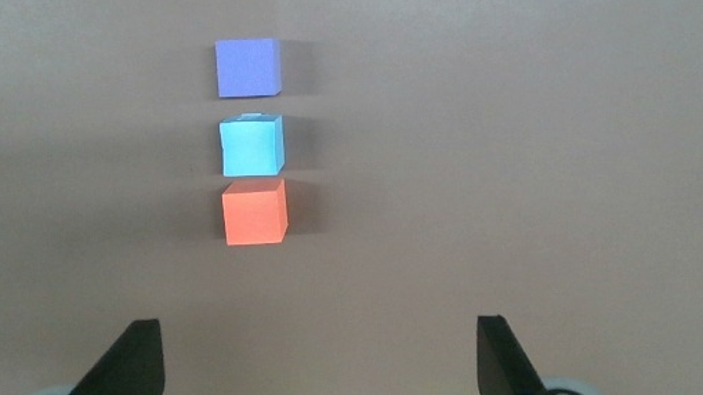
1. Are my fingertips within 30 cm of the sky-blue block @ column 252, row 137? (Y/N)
N.
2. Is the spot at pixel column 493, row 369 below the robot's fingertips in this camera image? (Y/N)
Y.
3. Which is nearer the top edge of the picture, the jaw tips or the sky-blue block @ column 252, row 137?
The sky-blue block @ column 252, row 137.
